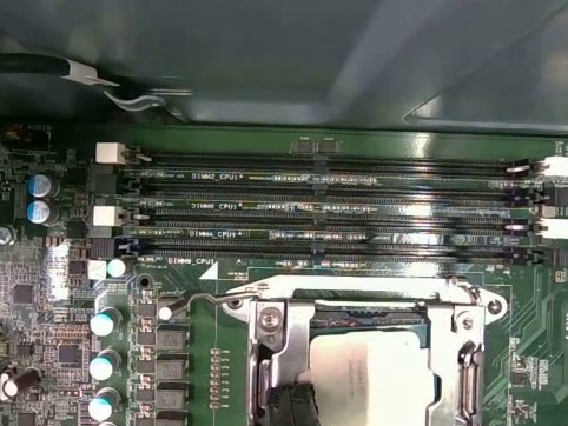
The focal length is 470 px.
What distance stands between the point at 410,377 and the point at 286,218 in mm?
71

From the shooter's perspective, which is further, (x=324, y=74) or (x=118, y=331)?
(x=118, y=331)

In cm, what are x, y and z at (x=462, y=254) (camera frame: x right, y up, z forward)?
(6.5, -1.5, 17.2)

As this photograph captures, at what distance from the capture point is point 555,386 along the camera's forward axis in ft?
0.577

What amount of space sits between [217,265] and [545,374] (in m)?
0.128

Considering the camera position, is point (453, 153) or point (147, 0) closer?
point (147, 0)

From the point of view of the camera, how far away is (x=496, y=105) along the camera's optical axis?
0.478 feet

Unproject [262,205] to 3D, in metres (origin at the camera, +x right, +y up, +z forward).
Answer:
(-0.008, 0.003, 0.168)

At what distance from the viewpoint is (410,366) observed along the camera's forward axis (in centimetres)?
16.4

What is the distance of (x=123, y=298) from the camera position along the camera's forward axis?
164 millimetres

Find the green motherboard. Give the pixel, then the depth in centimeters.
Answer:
[28,325], 16.2 centimeters

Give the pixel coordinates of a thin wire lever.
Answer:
(172, 310)

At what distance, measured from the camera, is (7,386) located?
0.490ft

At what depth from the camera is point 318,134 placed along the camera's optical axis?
6.71 inches

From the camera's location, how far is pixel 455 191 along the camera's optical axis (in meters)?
0.172

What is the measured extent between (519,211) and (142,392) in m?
0.150

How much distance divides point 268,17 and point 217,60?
29 millimetres

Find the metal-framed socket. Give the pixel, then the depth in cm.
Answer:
(369, 377), 16.4 cm

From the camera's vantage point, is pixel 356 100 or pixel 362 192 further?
pixel 362 192

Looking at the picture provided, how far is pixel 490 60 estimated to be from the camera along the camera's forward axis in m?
0.109
